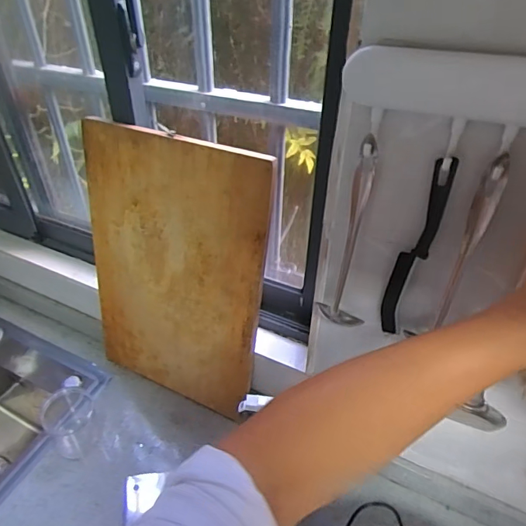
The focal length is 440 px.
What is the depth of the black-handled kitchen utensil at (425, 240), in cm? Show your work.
Edge pixels: (452, 156), (383, 332)
True size ≈ 19.5 cm
Size in pixels = √((452 - 383)² + (332 - 156)²) = 189 px
Distance = focal length × true size / size in pixels = 440 × 19.5 / 189 = 45.4 cm
